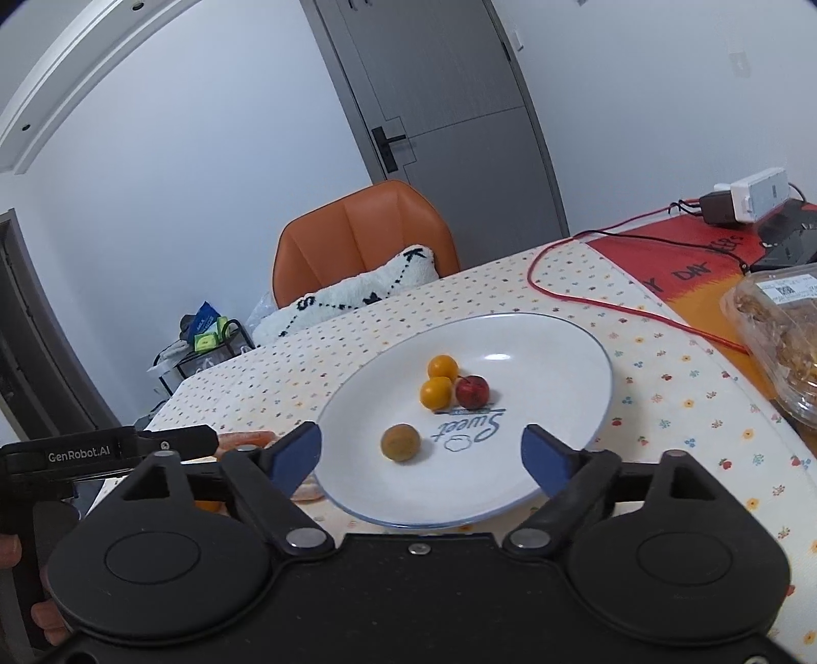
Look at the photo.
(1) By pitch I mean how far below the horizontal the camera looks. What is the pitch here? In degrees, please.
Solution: 24
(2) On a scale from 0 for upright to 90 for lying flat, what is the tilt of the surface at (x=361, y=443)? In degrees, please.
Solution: 52
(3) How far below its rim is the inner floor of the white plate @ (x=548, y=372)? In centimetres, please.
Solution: 3.3
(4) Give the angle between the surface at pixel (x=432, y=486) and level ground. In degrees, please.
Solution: 1
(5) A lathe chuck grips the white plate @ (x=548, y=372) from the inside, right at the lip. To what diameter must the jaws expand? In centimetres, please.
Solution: 19.4
